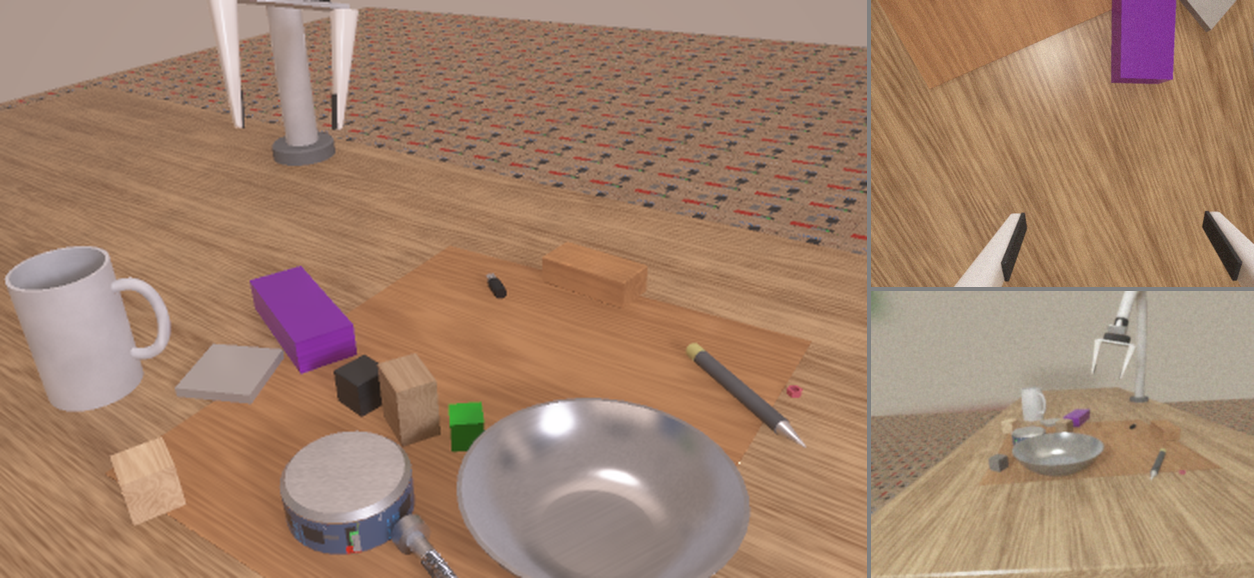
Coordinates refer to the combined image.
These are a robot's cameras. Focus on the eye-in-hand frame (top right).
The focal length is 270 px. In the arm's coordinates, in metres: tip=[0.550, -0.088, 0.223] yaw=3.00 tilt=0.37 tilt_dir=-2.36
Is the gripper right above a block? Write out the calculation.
Block: pixel (1142, 40)
Going straight down, the gripper lands at: (1074, 173)
Offset right in the image ≈ 0.060 m
Offset up in the image ≈ 0.125 m
Image right, in the arm's axes = (cos(yaw), sin(yaw)) = (cos(3.00), sin(3.00)) = (-0.990, 0.141)
Image up, in the arm's axes = (-sin(yaw), cos(yaw)) = (-0.141, -0.990)
Move = offset right × image right + offset up × image up = 0.060 × (-0.990, 0.141) + 0.125 × (-0.141, -0.990) = (-0.077, -0.115) m
New position = tip + move = (0.550, -0.088) + (-0.077, -0.115) = (0.473, -0.203) m
Distance to move = √((-0.077)² + (-0.115)²) = 0.138 m
Lined up (within 0.02 m)? 0.138 ≥ 0.02, so no
